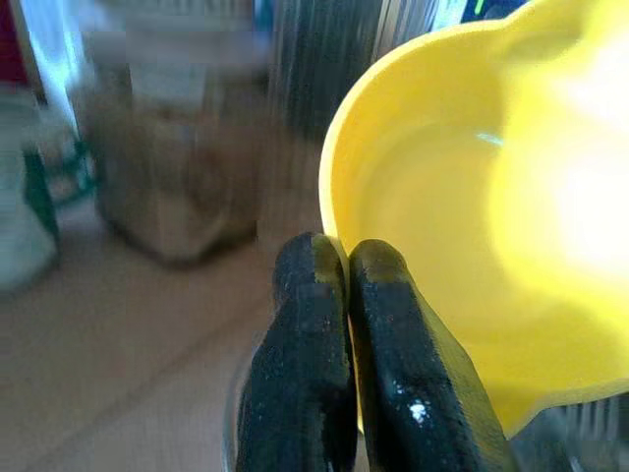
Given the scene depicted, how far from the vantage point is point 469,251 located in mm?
151

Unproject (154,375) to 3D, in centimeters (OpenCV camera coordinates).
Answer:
(-9.2, 7.9, 22.0)

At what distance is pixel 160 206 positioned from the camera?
0.25m

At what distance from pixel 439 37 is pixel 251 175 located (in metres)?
0.17

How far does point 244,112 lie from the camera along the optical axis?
241 millimetres

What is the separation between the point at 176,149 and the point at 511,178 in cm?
17.8

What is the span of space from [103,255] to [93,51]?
0.14 meters

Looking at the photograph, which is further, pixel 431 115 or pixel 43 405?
pixel 43 405

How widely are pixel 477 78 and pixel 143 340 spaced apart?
223mm

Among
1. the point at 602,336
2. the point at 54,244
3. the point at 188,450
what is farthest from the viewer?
the point at 54,244

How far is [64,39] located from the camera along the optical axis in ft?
0.86

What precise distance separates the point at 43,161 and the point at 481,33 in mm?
228

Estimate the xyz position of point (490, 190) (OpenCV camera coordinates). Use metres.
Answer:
(0.069, -0.018, 0.158)

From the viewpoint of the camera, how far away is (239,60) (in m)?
0.23

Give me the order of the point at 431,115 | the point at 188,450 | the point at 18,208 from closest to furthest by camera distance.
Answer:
the point at 431,115 → the point at 188,450 → the point at 18,208

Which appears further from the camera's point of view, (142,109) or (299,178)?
(299,178)

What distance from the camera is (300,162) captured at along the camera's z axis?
0.29 meters

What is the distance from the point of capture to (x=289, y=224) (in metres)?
0.31

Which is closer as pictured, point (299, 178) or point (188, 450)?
point (188, 450)

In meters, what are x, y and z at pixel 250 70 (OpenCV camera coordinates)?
(-0.041, -0.098, 0.235)

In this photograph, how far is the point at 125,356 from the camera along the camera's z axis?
8.91 inches

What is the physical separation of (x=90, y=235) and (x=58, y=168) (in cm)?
8.2

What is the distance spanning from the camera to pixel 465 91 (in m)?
0.15
